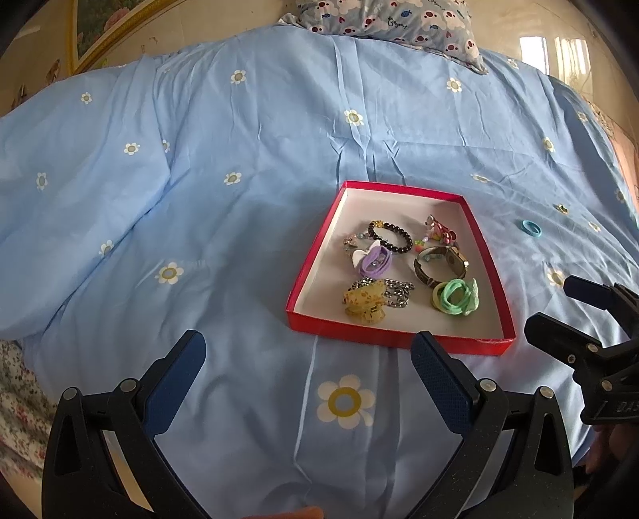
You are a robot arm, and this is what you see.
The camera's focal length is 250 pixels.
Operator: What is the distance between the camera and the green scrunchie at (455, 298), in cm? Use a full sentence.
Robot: From where the picture was taken, the green scrunchie at (455, 298) is about 21.0cm away.
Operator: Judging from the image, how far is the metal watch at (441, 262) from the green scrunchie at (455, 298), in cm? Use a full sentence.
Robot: The straight-line distance between the metal watch at (441, 262) and the green scrunchie at (455, 298) is 6.7cm.
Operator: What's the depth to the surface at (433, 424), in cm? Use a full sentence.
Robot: The estimated depth of the surface at (433, 424) from the camera is 13.4cm.
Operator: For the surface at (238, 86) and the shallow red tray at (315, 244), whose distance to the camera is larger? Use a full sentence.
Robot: In this photo, of the surface at (238, 86) and the shallow red tray at (315, 244), the more distant one is the surface at (238, 86).
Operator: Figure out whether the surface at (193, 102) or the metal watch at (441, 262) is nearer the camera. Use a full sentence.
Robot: When the metal watch at (441, 262) and the surface at (193, 102) are compared by distance to the camera, the closer is the metal watch at (441, 262).
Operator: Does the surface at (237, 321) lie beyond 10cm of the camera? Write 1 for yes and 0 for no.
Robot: 1
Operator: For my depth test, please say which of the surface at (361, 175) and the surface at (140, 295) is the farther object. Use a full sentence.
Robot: Between the surface at (361, 175) and the surface at (140, 295), the object deeper in the scene is the surface at (361, 175).
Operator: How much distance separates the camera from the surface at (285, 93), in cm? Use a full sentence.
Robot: The surface at (285, 93) lies at roughly 49.4cm from the camera.
